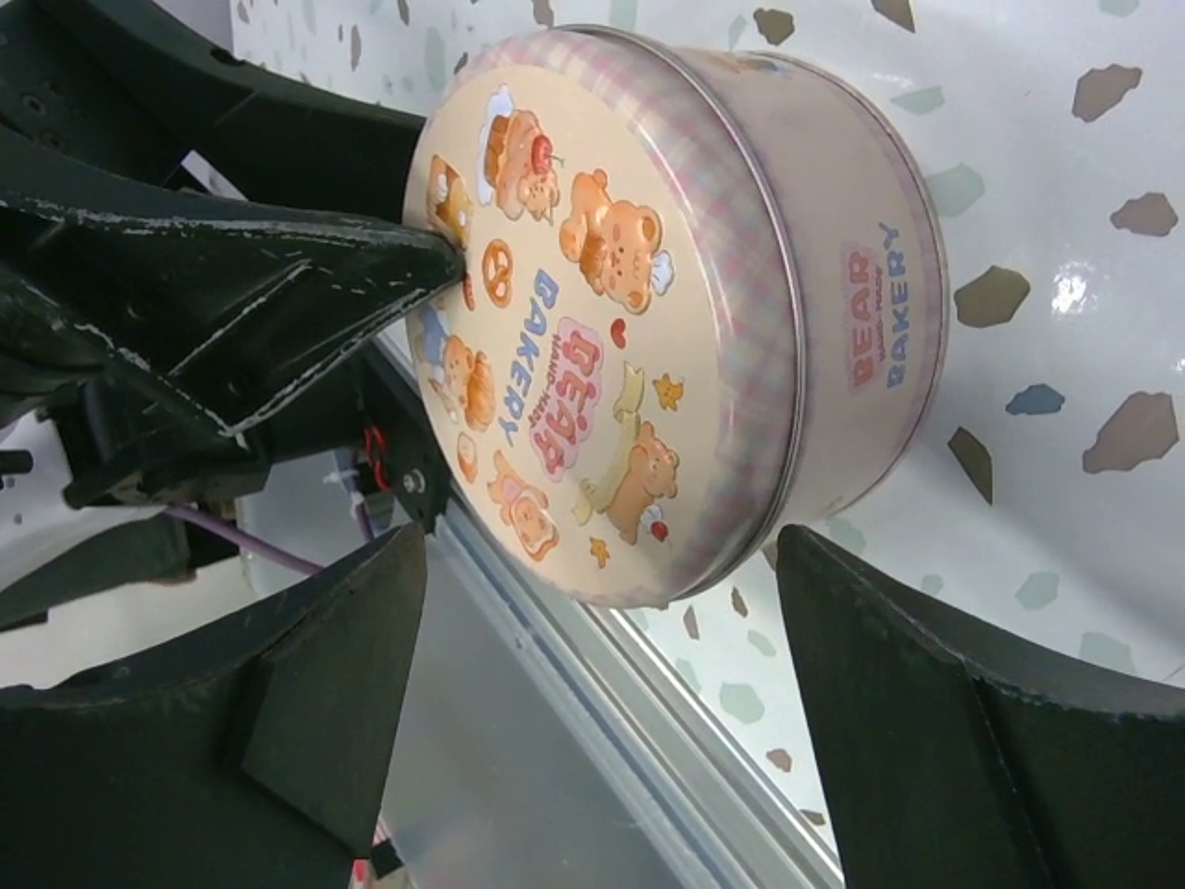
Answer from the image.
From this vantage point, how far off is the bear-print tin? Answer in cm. 13.3
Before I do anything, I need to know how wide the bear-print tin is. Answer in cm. 14.2
